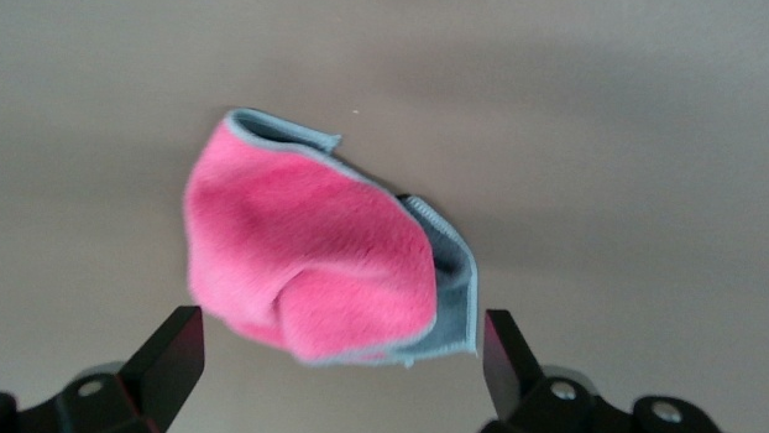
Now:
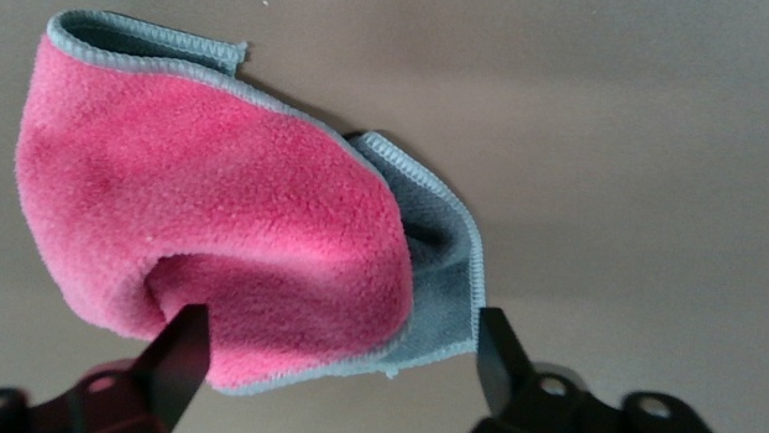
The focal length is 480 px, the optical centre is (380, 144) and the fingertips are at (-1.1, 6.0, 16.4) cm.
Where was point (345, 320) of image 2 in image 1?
[397, 317]
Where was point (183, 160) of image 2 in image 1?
[301, 208]
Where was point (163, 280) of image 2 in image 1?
[292, 284]
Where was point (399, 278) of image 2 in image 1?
[431, 292]
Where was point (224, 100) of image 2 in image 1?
[326, 171]
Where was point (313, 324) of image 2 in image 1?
[375, 319]
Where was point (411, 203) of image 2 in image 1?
[436, 243]
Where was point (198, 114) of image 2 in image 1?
[310, 179]
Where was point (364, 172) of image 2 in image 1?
[411, 223]
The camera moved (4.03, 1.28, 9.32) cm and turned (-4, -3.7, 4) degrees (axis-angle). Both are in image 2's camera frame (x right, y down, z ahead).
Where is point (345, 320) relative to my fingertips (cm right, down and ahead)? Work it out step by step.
In image 1: (397, 317)
Lens distortion: small
With the camera's turn undone = (397, 317) rotated by (4, 3.7, -4) degrees = (438, 278)
Shift in x = 438 - 345 = 93 px
Pixels from centre = 438 - 380 = 58 px
Depth = (focal length × move right - pixels from centre × move ahead) / shift = (480 × 4.03 - 58 × 9.32) / 93 = (1934.4 - 540.56) / 93 = 1393.84 / 93 = 15.0 cm
Right of the camera = (x - centre x) × depth / focal length = (345 - 380) × 15.0 / 480 = -1.1 cm
Down from the camera = (y - centre y) × depth / focal length = (320 - 144) × 15.0 / 480 = 5.5 cm
Offset = (right, down, depth) - fingertips = (-1.1, 5.5, 15.0) - (-1.1, 6.0, 16.4) = (0.0, -0.5, -1.4) cm
Between the fingers? yes
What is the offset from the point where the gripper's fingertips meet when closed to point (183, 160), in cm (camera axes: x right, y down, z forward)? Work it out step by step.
In image 1: (301, 208)
Lens distortion: small
With the camera's turn undone = (301, 208) rotated by (4, 3.7, -4) degrees = (336, 178)
Shift in x = 336 - 183 = 153 px
Pixels from centre = 336 - 380 = -44 px
Depth = (focal length × move right - pixels from centre × move ahead) / shift = (480 × 4.03 - (-44) × 9.32) / 153 = (1934.4 - (-410.08)) / 153 = 2344.48 / 153 = 15.3 cm
Right of the camera = (x - centre x) × depth / focal length = (183 - 380) × 15.3 / 480 = -6.3 cm
Down from the camera = (y - centre y) × depth / focal length = (160 - 144) × 15.3 / 480 = 0.5 cm
Offset = (right, down, depth) - fingertips = (-6.3, 0.5, 15.3) - (-1.1, 6.0, 16.4) = (-5.2, -5.5, -1.1) cm
Between the fingers? no
